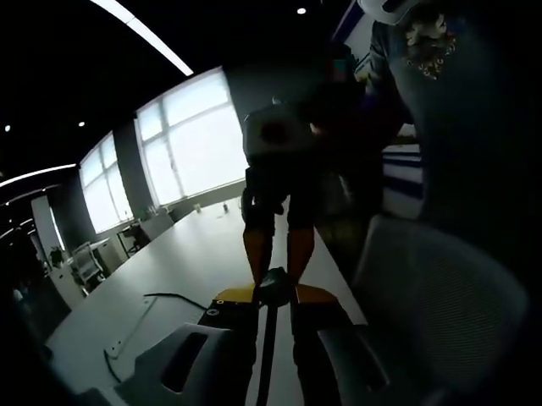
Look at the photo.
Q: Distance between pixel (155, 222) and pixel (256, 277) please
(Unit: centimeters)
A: 171.0 cm
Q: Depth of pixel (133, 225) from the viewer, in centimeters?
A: 253.3 cm
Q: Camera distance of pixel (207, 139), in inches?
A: 94.9 in
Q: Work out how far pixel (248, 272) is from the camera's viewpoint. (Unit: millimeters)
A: 504 mm
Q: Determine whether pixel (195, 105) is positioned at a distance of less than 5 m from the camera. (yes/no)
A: yes
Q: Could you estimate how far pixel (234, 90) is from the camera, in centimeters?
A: 215.3 cm
